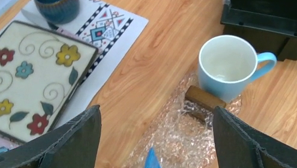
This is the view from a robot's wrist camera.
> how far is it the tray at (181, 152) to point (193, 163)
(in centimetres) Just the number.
2.7
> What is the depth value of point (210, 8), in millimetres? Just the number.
551
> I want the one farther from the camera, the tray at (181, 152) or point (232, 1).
point (232, 1)
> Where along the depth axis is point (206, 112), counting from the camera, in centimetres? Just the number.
37.4
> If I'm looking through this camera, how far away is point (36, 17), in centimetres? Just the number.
57.5
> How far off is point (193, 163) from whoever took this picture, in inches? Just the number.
14.3
